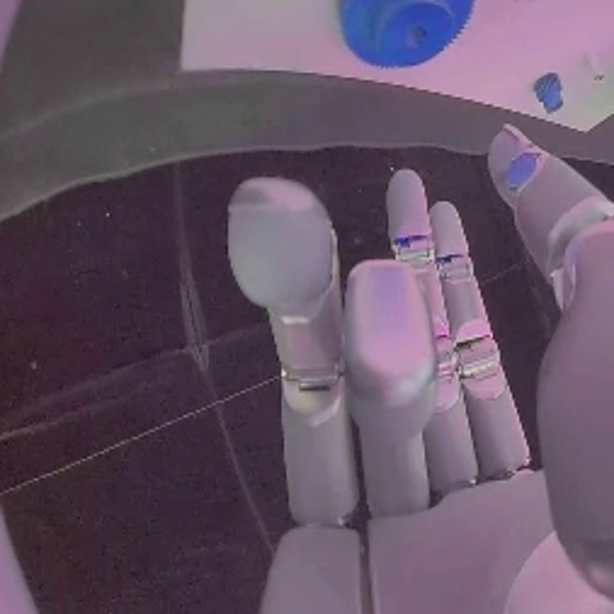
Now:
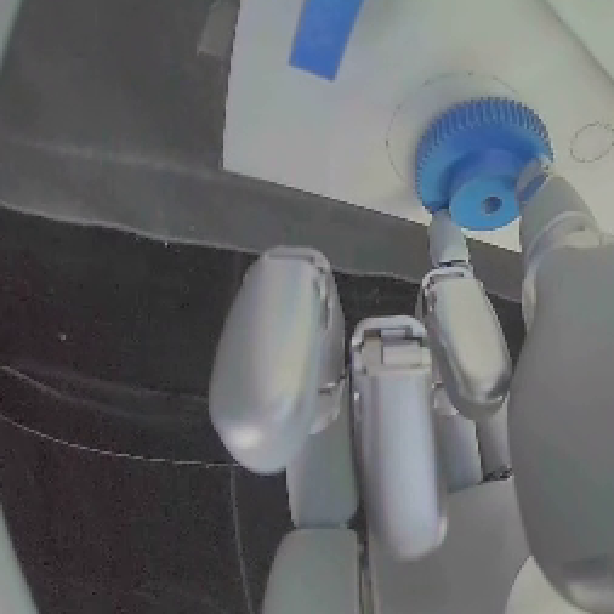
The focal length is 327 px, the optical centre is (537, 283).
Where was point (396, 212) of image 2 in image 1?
[346, 71]
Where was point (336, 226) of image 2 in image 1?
[289, 100]
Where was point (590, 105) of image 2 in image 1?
out of view
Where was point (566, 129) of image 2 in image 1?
out of view
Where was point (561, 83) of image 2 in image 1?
out of view
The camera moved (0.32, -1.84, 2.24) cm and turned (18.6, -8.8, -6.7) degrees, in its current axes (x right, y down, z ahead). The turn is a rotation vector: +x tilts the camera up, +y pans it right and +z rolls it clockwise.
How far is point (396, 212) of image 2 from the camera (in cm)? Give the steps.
Same point in image 1: (346, 71)
Lens distortion: too large to triangulate
Depth ≈ 15.3 cm
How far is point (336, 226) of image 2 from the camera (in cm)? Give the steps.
Same point in image 1: (289, 100)
Lens distortion: too large to triangulate
Depth ≈ 15.1 cm
